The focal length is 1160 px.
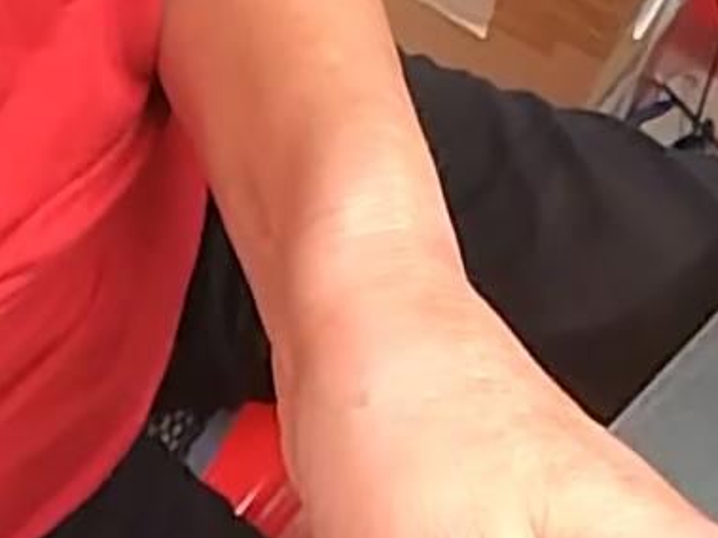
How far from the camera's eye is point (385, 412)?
7.32 inches

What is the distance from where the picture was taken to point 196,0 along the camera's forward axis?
31.3cm

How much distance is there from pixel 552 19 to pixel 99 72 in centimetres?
57.0

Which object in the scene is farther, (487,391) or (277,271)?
(277,271)

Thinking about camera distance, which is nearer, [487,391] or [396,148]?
[487,391]

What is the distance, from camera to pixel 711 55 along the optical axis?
3.914ft

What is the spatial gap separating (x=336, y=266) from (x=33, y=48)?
0.13m

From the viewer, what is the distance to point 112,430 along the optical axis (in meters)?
0.41

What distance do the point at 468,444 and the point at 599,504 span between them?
2.2 centimetres

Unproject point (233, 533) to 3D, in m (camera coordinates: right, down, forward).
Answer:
(-0.048, 0.100, 0.457)

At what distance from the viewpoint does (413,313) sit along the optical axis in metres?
0.20

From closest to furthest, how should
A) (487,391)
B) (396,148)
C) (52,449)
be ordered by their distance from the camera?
(487,391) < (396,148) < (52,449)

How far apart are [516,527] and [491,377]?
25 mm

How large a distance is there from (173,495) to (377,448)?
285mm

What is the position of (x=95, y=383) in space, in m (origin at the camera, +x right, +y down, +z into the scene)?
(-0.086, 0.037, 0.386)

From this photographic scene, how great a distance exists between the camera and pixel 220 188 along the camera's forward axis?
0.931 feet

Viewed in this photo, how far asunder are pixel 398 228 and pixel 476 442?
51mm

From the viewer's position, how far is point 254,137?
26.8 cm

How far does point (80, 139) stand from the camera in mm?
323

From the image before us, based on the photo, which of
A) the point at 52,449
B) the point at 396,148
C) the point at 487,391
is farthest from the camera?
the point at 52,449

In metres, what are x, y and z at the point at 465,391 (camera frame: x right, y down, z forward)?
(0.017, 0.019, 0.189)

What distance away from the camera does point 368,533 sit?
0.18 metres

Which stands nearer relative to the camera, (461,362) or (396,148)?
(461,362)
